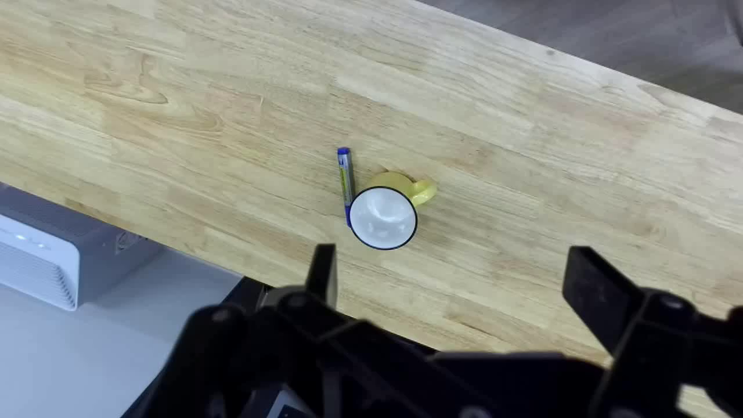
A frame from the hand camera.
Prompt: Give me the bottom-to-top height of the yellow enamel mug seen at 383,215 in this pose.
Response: I'd say 9.0 cm.

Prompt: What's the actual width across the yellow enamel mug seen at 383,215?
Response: It's about 8.8 cm across.

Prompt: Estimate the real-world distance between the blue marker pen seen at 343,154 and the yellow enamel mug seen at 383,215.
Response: Approximately 11.5 cm.

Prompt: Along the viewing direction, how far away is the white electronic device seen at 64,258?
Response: Roughly 110.4 cm.

